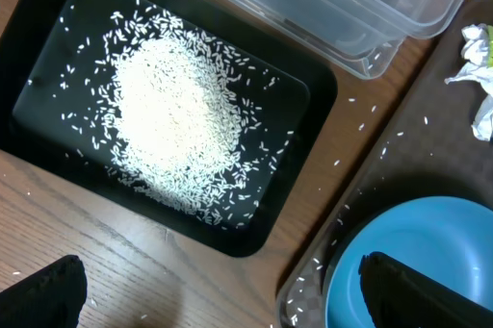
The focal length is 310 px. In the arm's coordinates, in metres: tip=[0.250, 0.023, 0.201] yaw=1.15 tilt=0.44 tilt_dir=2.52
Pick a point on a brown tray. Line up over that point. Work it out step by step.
Brown tray: at (435, 163)
Where the gripper would land: (199, 190)
Gap right in the image ≈ 0.243 m
Gap up in the image ≈ 0.028 m
Image right, in the arm's axes = (cos(yaw), sin(yaw)) = (cos(1.15), sin(1.15)) = (0.408, 0.913)
Image up, in the arm's axes = (-sin(yaw), cos(yaw)) = (-0.913, 0.408)
Move = gap right * image right + gap up * image up = 0.243 * (0.408, 0.913) + 0.028 * (-0.913, 0.408) = (0.074, 0.233) m
Target = tip + move = (0.250, 0.023) + (0.074, 0.233) = (0.324, 0.256) m
Distance to move = sqrt(0.074^2 + 0.233^2) = 0.244 m
Lined up before moving (within 0.02 m)? 0.244 >= 0.02, so no
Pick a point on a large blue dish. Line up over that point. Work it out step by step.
Large blue dish: at (440, 233)
Where the gripper would land: (199, 190)
Gap right in the image ≈ 0.245 m
Gap up in the image ≈ -0.044 m
Image right, in the arm's axes = (cos(yaw), sin(yaw)) = (cos(1.15), sin(1.15)) = (0.408, 0.913)
Image up, in the arm's axes = (-sin(yaw), cos(yaw)) = (-0.913, 0.408)
Move = gap right * image right + gap up * image up = 0.245 * (0.408, 0.913) + (-0.044) * (-0.913, 0.408) = (0.140, 0.206) m
Target = tip + move = (0.250, 0.023) + (0.140, 0.206) = (0.390, 0.229) m
Distance to move = sqrt(0.140^2 + 0.206^2) = 0.249 m
Lined up before moving (within 0.02 m)? 0.249 >= 0.02, so no
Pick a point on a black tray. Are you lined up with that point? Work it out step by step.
Black tray: at (29, 135)
Where the gripper would land: (199, 190)
Gap right in the image ≈ -0.158 m
Gap up in the image ≈ 0.052 m
Image right, in the arm's axes = (cos(yaw), sin(yaw)) = (cos(1.15), sin(1.15)) = (0.408, 0.913)
Image up, in the arm's axes = (-sin(yaw), cos(yaw)) = (-0.913, 0.408)
Move = gap right * image right + gap up * image up = -0.158 * (0.408, 0.913) + 0.052 * (-0.913, 0.408) = (-0.112, -0.123) m
Target = tip + move = (0.250, 0.023) + (-0.112, -0.123) = (0.138, -0.100) m
Distance to move = sqrt((-0.112)^2 + (-0.123)^2) = 0.166 m
Lined up (within 0.02 m)? 0.166 >= 0.02, so no
